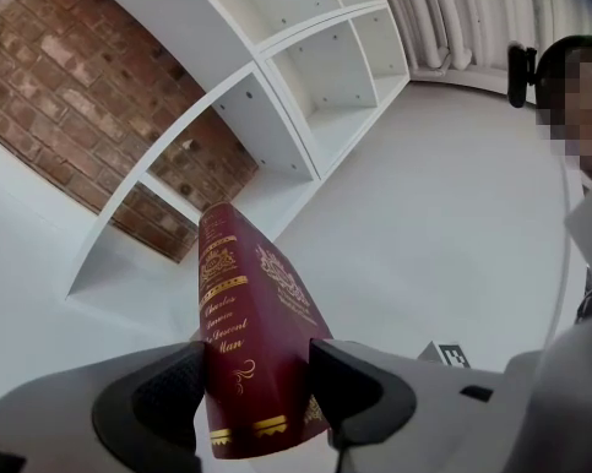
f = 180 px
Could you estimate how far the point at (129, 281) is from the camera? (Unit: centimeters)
28.7 centimeters.

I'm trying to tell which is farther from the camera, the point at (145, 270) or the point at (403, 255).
The point at (403, 255).

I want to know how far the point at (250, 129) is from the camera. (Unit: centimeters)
43.9 centimeters.

